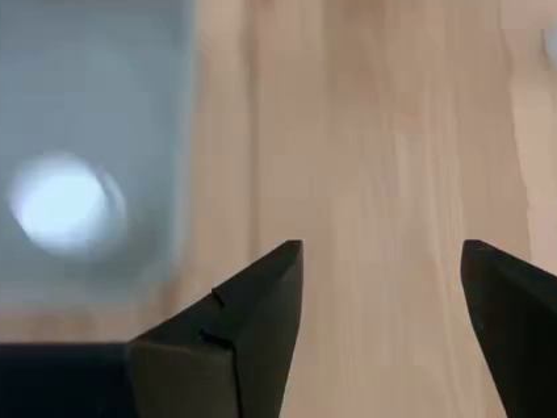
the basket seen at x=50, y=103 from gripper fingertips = 25 cm
